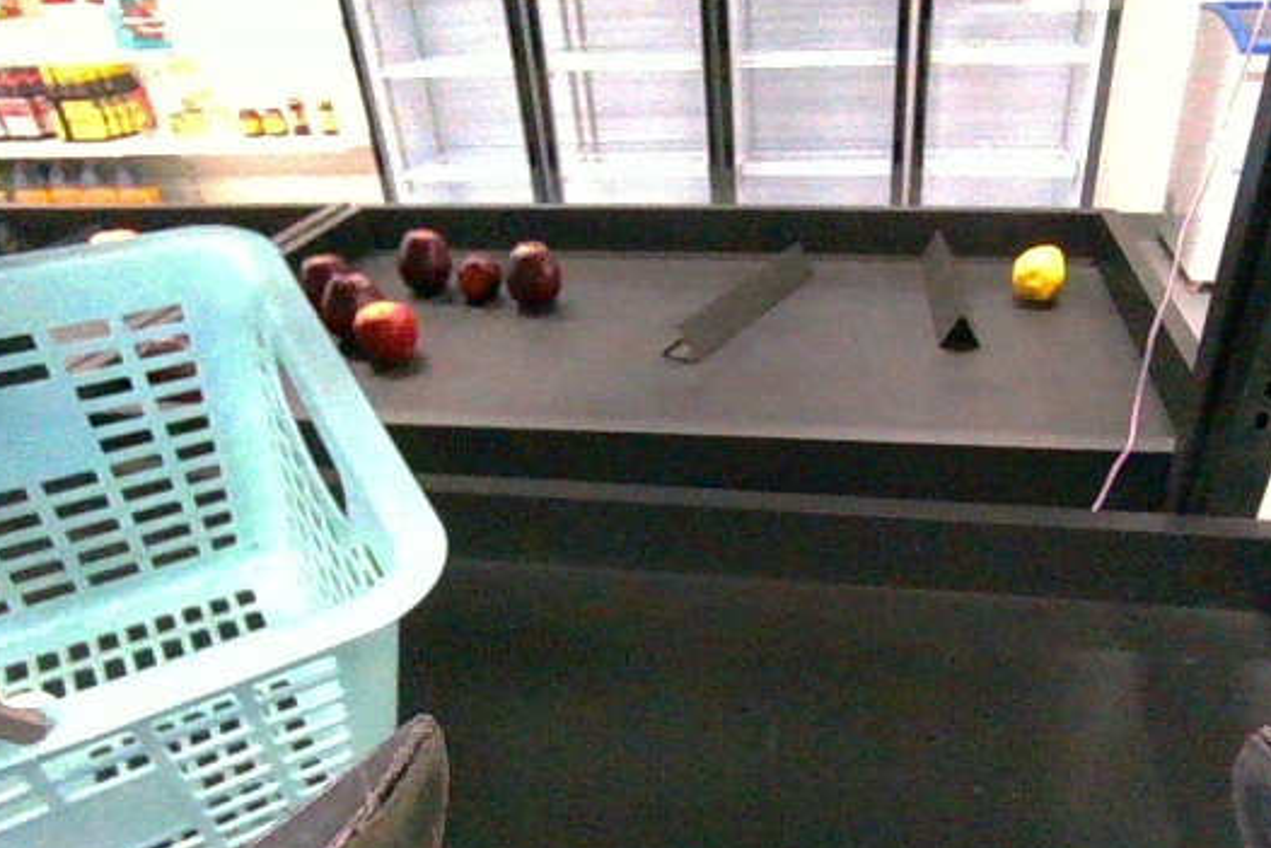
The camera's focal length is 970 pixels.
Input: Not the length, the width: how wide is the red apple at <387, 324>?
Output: The width across the red apple at <387, 324> works out to 3 in.
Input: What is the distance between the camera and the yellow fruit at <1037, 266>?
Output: The depth of the yellow fruit at <1037, 266> is 49 in.
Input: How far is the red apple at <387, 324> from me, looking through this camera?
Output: By my estimate, the red apple at <387, 324> is 45 in from the camera.
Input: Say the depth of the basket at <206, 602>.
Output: The range from the camera to the basket at <206, 602> is 20 in.
